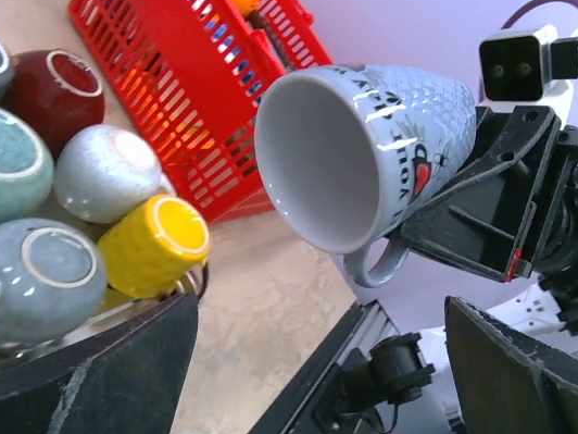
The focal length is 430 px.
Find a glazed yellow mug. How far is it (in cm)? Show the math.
Position in the image: (160, 238)
Edge pixels: (126, 215), (179, 279)
Span in pixels = √((179 − 126)² + (279 − 215)²) = 83 px
Actual span ≈ 8.4 cm
Depth = focal length × actual span / span in pixels = 430 × 8.4 / 83 = 43.5 cm
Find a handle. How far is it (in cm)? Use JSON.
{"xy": [392, 259], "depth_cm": 19.8}
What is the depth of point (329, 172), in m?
0.183
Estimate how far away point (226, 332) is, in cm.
53.6
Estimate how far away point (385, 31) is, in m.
0.796
